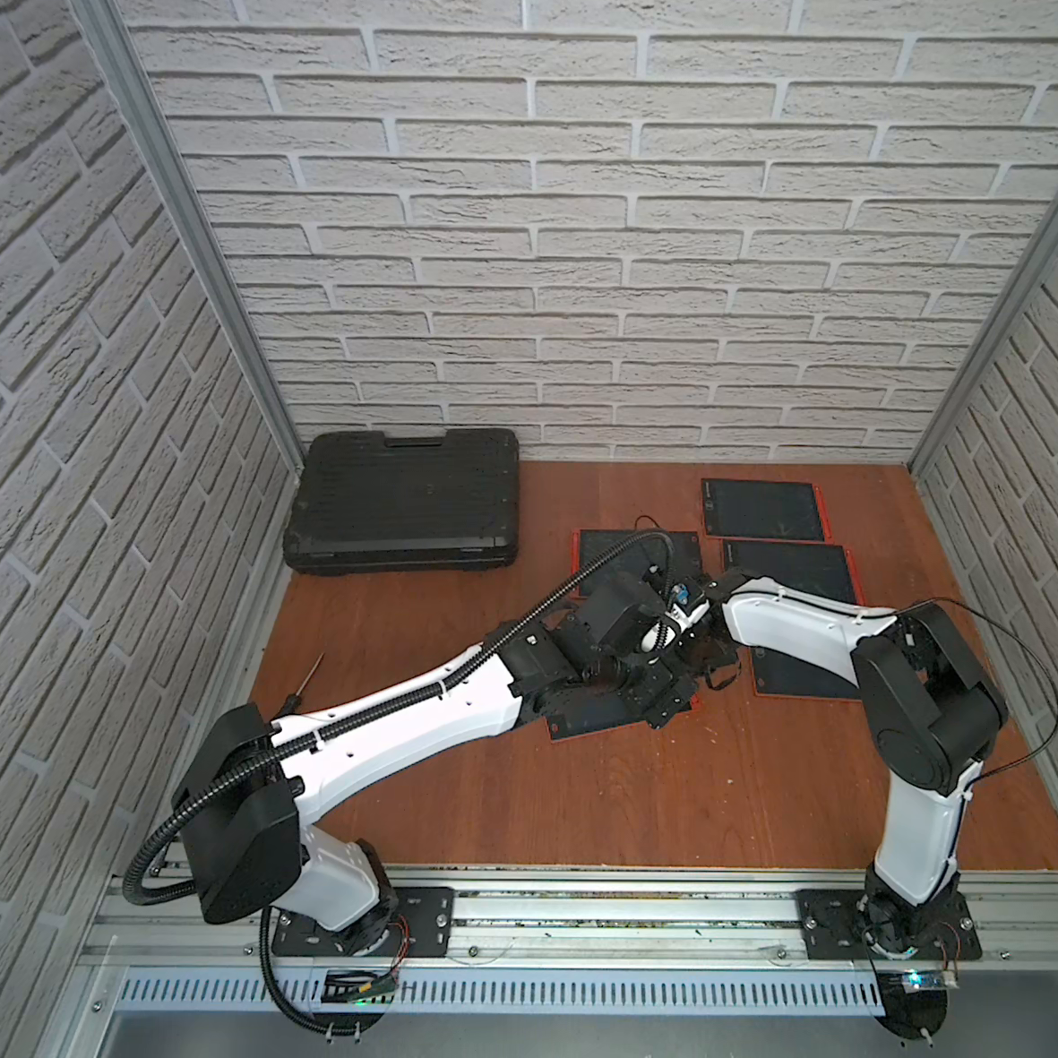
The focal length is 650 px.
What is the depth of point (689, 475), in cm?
122.7
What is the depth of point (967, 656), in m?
0.534
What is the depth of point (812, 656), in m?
0.606
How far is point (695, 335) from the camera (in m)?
1.062
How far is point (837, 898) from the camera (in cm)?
77.0
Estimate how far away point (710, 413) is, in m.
1.187
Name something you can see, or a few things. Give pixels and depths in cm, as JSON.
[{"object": "red tablet", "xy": [646, 574], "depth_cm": 82.1}, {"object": "red tablet", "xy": [765, 509], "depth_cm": 116.1}, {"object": "black plastic tool case", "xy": [363, 501], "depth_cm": 106.9}]
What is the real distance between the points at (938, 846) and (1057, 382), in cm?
68.4
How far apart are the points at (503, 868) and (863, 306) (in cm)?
96.8
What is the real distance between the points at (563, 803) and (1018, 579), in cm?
75.9
